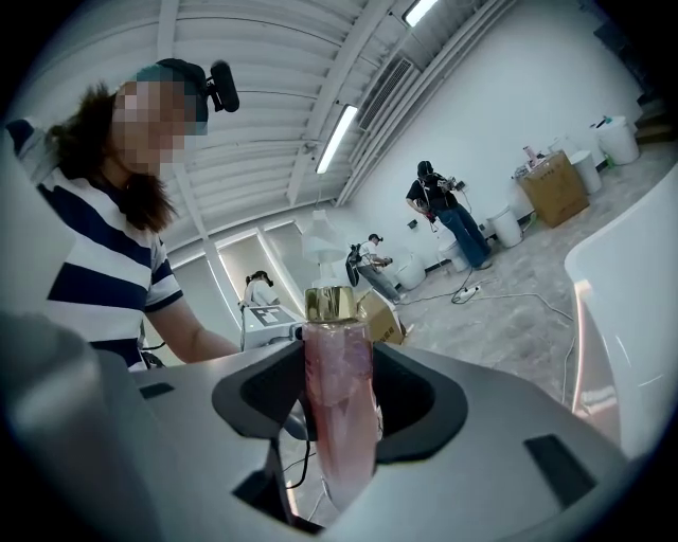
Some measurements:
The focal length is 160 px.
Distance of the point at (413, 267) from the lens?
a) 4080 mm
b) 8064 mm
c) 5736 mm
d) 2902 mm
d) 2902 mm

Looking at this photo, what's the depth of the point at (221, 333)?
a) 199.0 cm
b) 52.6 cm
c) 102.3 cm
a) 199.0 cm

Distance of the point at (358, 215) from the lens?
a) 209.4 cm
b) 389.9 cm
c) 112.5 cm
b) 389.9 cm

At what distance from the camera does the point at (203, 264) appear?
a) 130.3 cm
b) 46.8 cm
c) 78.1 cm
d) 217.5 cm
d) 217.5 cm

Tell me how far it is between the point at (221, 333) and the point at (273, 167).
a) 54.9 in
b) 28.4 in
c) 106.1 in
c) 106.1 in

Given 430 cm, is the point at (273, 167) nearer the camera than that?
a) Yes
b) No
a) Yes

